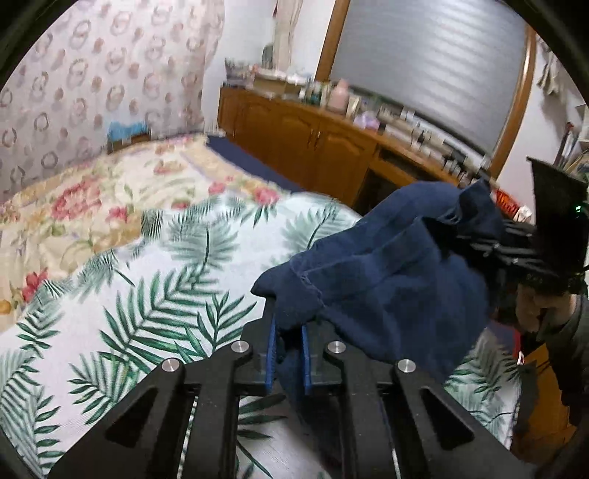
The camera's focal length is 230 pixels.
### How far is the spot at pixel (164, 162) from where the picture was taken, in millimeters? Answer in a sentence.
In camera coordinates, the spot at pixel (164, 162) has a depth of 824 mm.

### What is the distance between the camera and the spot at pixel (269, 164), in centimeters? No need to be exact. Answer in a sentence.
In camera coordinates, the spot at pixel (269, 164) has a depth of 161 cm.

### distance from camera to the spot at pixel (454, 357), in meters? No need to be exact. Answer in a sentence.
The spot at pixel (454, 357) is at a depth of 0.11 m.

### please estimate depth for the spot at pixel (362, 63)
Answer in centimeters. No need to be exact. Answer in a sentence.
The spot at pixel (362, 63) sits 118 cm from the camera.

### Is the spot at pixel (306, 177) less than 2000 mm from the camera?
yes

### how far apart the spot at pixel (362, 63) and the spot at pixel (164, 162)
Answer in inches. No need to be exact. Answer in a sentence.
The spot at pixel (362, 63) and the spot at pixel (164, 162) are 59 in apart.

